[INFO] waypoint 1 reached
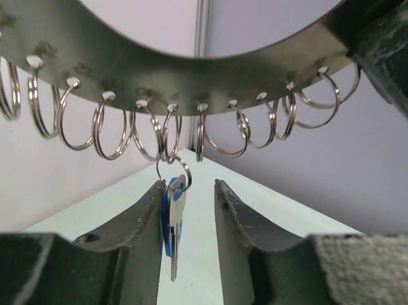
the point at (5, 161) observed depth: 506 millimeters
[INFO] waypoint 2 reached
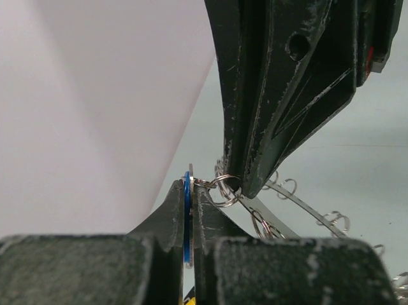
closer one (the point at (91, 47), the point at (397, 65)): the point at (397, 65)
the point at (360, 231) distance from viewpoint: 365 millimeters
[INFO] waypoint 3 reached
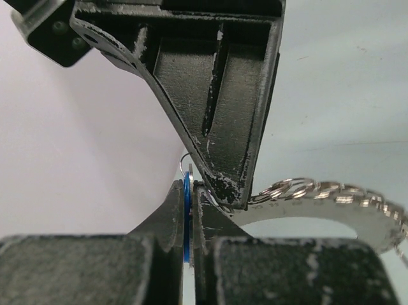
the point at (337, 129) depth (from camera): 446 millimeters
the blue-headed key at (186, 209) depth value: 103 millimeters
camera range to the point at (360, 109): 429 millimeters
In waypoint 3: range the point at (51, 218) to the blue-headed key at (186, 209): 579 millimeters
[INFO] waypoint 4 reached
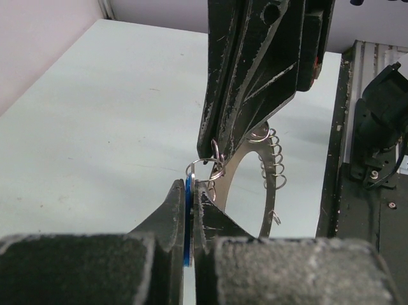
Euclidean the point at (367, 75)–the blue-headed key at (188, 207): 663 millimeters
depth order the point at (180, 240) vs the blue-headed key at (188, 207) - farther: the blue-headed key at (188, 207)
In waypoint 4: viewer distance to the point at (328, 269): 33 millimeters
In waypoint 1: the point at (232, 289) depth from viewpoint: 79 millimeters
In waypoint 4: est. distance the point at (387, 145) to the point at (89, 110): 593 millimeters
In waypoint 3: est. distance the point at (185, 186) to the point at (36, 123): 546 millimeters
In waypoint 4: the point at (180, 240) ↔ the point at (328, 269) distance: 47 millimeters
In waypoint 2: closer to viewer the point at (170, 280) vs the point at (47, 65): the point at (170, 280)
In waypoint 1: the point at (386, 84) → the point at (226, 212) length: 79 millimeters
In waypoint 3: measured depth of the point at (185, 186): 130 millimeters
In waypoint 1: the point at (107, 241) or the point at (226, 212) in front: the point at (107, 241)
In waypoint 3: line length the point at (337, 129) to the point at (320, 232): 166 millimeters
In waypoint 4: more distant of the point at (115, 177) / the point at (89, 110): the point at (89, 110)
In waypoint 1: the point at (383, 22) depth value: 94 millimeters
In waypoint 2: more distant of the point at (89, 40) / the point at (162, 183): the point at (162, 183)
